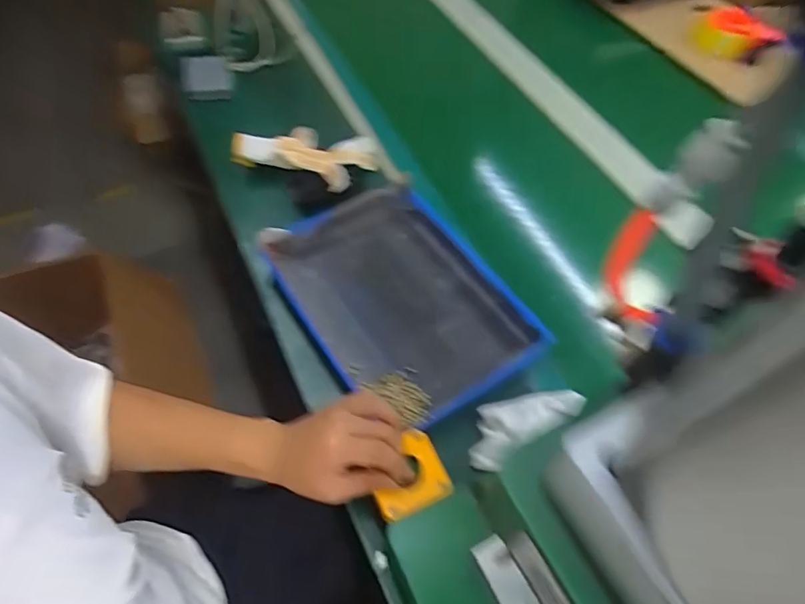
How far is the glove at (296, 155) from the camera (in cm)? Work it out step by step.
Edges: (230, 145), (378, 169)
Real size ≈ 22.9 cm
Size in the image = √((378 − 230)² + (169 − 145)²) = 150 px
Focal length ≈ 500 px
Distance = focal length × real size ÷ size in the image = 500 × 22.9 ÷ 150 = 76.3 cm
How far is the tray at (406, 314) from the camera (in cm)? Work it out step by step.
Edges: (338, 205), (474, 400)
Real size ≈ 30.4 cm
Size in the image = √((474 − 338)² + (400 − 205)²) = 238 px
Distance = focal length × real size ÷ size in the image = 500 × 30.4 ÷ 238 = 63.9 cm
